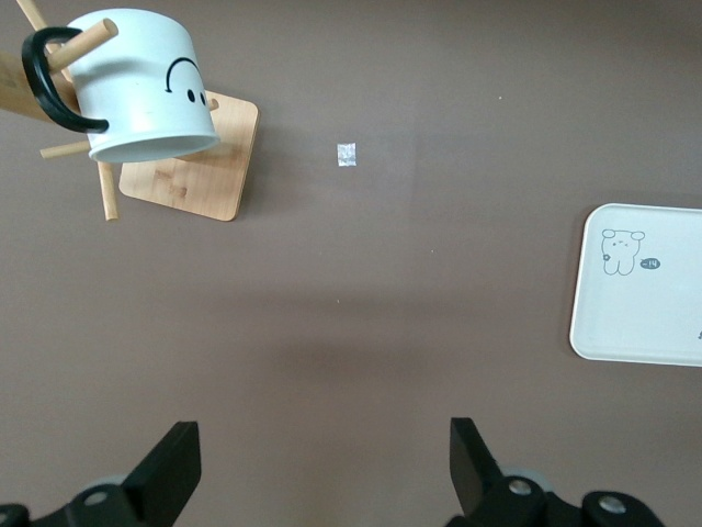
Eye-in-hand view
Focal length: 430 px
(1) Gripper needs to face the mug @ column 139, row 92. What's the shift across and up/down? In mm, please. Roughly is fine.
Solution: left 135 millimetres; up 169 millimetres
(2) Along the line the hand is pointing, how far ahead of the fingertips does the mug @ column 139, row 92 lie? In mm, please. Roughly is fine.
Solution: roughly 135 millimetres
